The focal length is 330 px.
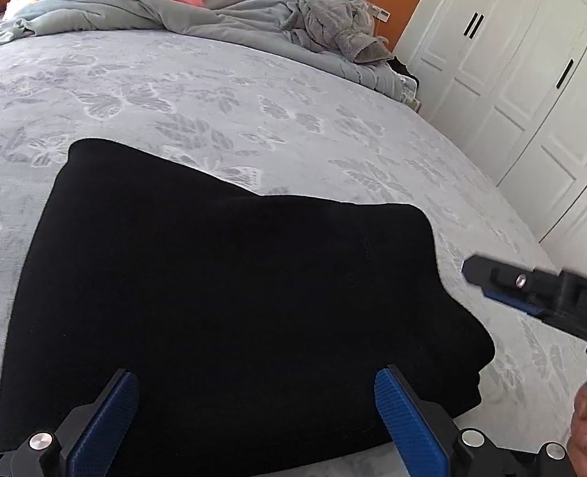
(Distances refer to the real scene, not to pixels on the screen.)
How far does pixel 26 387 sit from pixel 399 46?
273.4 centimetres

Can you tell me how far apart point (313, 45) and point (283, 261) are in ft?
4.33

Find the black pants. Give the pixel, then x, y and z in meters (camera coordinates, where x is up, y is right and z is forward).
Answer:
(224,310), at (-0.036, -0.034, 0.160)

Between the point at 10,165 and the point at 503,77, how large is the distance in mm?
2175

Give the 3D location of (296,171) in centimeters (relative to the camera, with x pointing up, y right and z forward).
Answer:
(8.3, 0.5, 39.9)

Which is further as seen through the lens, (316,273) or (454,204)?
(454,204)

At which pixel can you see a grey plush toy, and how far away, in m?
(336,17), 1.149 m

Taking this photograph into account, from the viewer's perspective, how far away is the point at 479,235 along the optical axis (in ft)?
1.77

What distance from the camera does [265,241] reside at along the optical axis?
203 mm

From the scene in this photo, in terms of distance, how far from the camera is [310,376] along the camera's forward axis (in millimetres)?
156

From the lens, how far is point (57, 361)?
10.1cm

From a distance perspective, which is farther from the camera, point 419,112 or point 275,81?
point 419,112

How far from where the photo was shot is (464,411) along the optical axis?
205mm

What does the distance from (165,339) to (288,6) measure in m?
1.52

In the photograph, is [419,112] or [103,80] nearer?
[103,80]

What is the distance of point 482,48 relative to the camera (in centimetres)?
159.3

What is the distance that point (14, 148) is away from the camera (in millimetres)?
239

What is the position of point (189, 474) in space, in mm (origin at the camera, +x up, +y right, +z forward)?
(-104, -45, 114)

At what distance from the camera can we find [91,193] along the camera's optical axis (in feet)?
0.55
